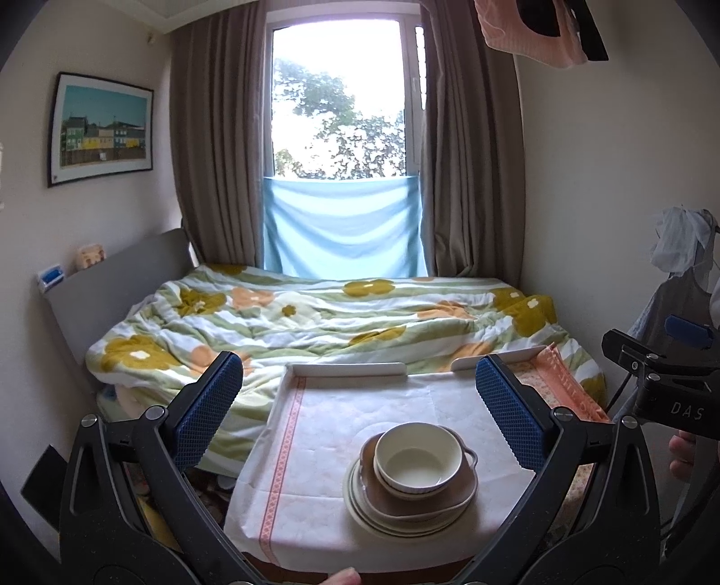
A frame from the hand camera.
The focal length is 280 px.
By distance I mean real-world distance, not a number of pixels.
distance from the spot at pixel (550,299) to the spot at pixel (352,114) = 5.0 feet
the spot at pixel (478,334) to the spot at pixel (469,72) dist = 4.7 feet
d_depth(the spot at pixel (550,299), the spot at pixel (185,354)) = 0.5 feet
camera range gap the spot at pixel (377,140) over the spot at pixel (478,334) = 1.8 feet
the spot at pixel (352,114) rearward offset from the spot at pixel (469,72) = 1.2 feet
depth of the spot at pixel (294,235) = 5.4 feet
